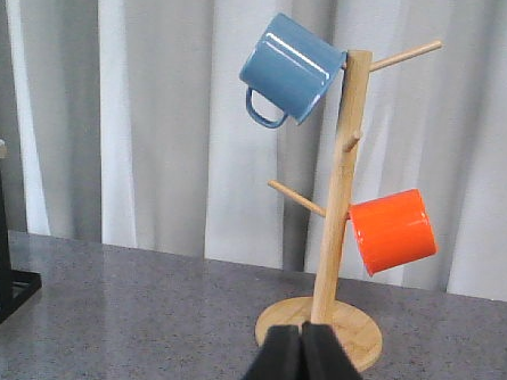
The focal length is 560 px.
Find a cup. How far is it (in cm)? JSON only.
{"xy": [291, 67], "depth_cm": 46.2}
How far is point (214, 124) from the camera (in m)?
0.674
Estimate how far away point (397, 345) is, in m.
0.586
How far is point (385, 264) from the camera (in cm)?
52.6
